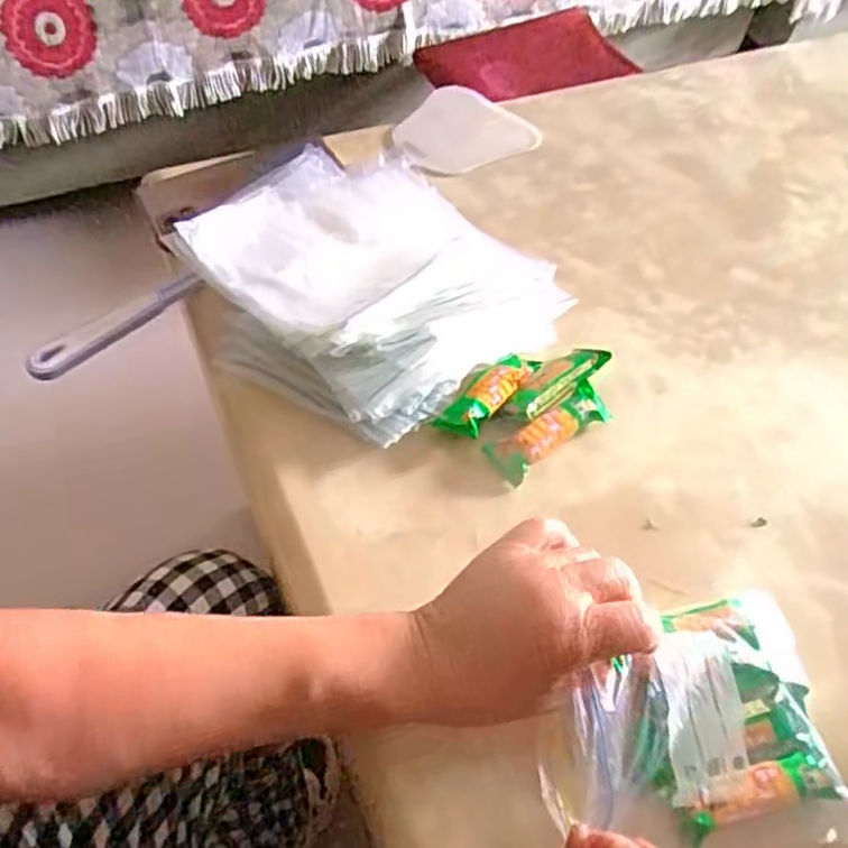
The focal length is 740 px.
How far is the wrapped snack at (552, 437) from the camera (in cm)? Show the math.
Endpoints: (495, 469), (601, 399)
Real span: about 8.2 cm
Apparent span = sqrt((601 - 495)^2 + (469 - 399)^2) = 127 px
Depth = focal length * real span / apparent span = 740 * 8.2 / 127 = 47.8 cm
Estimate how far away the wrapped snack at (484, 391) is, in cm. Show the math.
Endpoints: (517, 355), (447, 433)
Real span: about 7.0 cm
Apparent span = sqrt((517 - 447)^2 + (433 - 355)^2) = 105 px
Depth = focal length * real span / apparent span = 740 * 7.0 / 105 = 49.3 cm
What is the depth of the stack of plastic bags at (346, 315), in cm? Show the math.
Endpoints: (167, 236), (572, 304)
Real span: about 29.0 cm
Apparent span = sqrt((572 - 167)^2 + (304 - 236)^2) = 411 px
Depth = focal length * real span / apparent span = 740 * 29.0 / 411 = 52.2 cm
